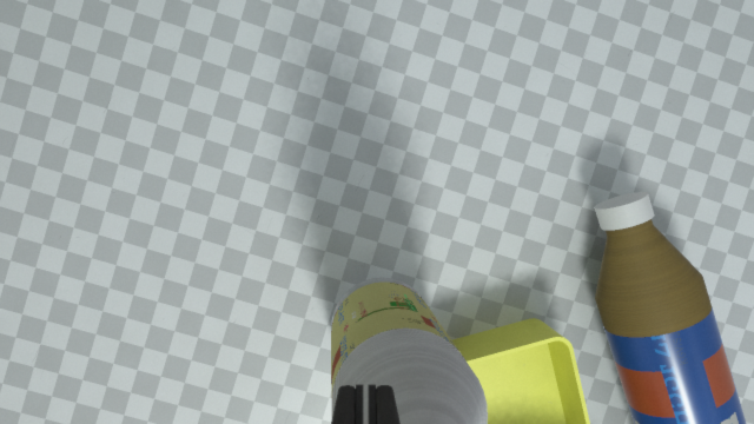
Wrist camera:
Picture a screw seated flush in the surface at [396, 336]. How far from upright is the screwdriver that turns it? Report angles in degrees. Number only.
90

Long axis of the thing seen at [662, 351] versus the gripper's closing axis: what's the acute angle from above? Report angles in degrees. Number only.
71

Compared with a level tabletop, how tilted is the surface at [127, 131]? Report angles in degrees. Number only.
0

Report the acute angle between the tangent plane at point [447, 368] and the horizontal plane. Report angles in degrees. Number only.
65

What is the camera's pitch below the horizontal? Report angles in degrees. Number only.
84

